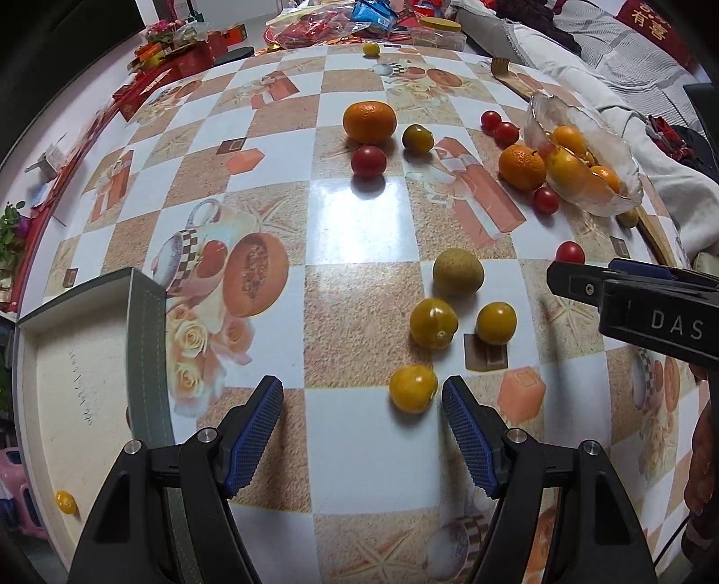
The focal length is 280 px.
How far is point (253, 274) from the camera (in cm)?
15.0
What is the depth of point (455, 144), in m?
0.185
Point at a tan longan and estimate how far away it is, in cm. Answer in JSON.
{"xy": [457, 272], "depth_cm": 12.7}
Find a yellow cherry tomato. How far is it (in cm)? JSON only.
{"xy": [412, 389], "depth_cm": 11.2}
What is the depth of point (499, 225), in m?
0.160
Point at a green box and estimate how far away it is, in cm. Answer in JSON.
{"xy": [144, 342], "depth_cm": 11.5}
